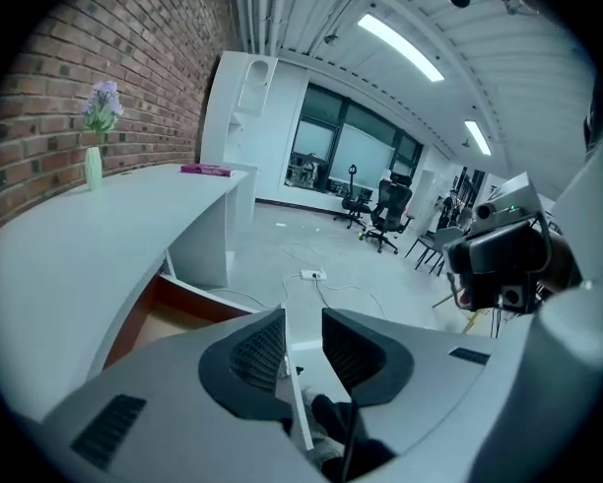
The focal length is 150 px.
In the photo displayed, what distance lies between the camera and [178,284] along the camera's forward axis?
0.938 feet

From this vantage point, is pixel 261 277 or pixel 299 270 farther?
pixel 299 270

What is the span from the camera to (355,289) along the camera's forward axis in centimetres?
138.3

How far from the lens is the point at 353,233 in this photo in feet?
9.103

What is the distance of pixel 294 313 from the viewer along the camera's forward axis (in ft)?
3.319

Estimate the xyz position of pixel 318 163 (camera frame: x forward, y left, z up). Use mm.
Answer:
(3206, -398, 1831)

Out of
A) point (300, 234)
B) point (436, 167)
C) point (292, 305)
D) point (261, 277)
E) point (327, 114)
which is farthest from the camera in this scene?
point (436, 167)

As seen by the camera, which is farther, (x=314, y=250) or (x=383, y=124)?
(x=383, y=124)

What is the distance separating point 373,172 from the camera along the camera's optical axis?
3.551 meters

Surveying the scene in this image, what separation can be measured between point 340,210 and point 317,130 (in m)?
1.972

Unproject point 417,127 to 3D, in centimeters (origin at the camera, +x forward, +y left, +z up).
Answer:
(271.5, -306.8, 301.5)

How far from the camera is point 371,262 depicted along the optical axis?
1931mm

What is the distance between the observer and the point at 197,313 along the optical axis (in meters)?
0.341

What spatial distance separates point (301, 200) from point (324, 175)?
0.849 metres

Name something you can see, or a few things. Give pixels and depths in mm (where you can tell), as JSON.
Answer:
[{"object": "vase", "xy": [93, 165]}, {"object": "pink book", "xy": [206, 169], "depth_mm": 621}]

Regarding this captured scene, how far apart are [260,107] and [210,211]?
128.0 cm

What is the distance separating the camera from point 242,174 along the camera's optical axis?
2.742 ft

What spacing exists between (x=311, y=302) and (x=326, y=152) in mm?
3280
